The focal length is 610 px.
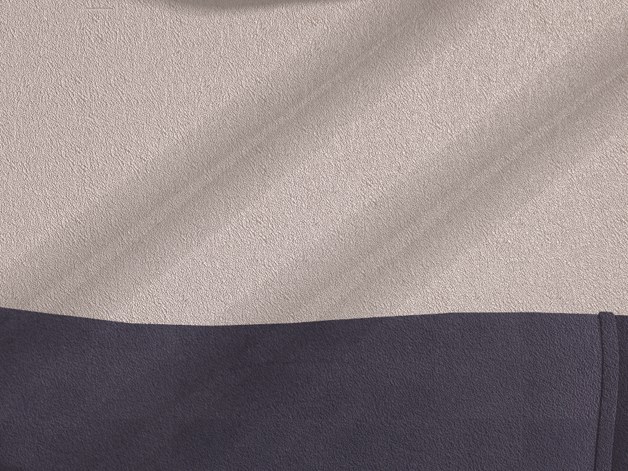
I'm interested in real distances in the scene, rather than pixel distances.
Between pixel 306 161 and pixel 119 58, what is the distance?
31 cm

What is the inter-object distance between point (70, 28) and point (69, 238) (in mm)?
308

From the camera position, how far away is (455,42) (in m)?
0.91

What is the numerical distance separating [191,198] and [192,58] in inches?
8.1

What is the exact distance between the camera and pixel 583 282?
0.90 m

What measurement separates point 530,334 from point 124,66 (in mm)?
710

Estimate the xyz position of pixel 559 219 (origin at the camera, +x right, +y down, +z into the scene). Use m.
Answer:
(0.36, -0.02, 0.90)

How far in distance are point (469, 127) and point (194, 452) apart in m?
0.62

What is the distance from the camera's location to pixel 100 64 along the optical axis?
0.91 m

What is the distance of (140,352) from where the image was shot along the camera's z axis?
891 mm

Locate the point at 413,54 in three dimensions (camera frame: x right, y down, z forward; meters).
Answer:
(0.15, -0.27, 0.91)

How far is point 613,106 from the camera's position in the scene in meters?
0.90

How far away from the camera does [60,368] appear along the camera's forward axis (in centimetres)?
88

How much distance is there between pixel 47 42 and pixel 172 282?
0.40m

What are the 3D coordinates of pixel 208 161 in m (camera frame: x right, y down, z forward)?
(-0.16, -0.11, 0.91)

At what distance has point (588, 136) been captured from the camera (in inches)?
35.5

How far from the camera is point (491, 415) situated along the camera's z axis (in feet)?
2.86

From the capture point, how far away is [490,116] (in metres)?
0.90
